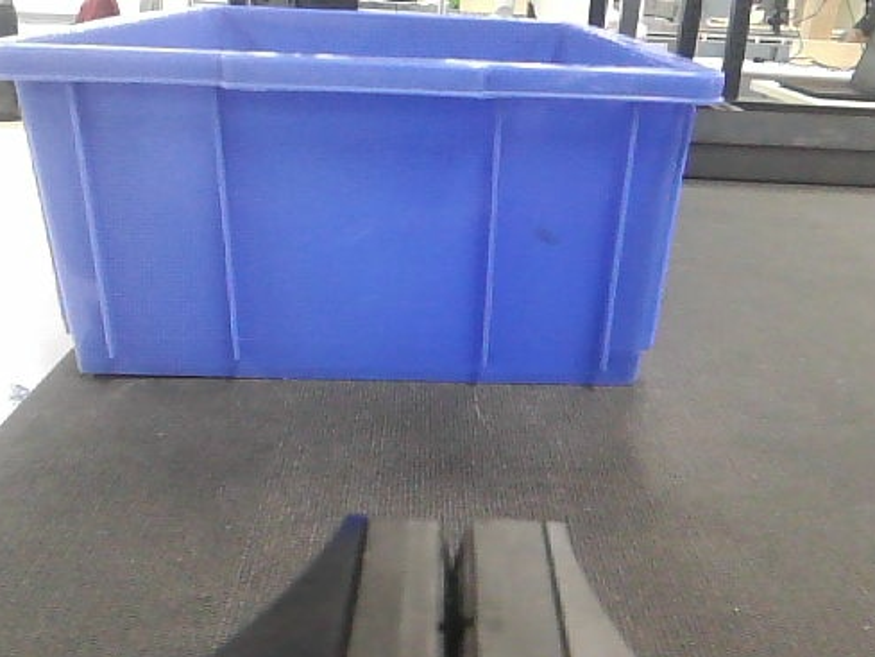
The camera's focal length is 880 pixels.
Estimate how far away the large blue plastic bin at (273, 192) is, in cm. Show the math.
True span ≈ 31.8 cm
Edges: (39, 188), (679, 201)
Span in pixels = √((679 − 39)² + (201 − 188)²) = 640 px
Depth = focal length × true span / span in pixels = 880 × 31.8 / 640 = 43.7 cm
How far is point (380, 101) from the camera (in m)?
0.42
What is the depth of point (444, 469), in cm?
41.0
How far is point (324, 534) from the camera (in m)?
0.36
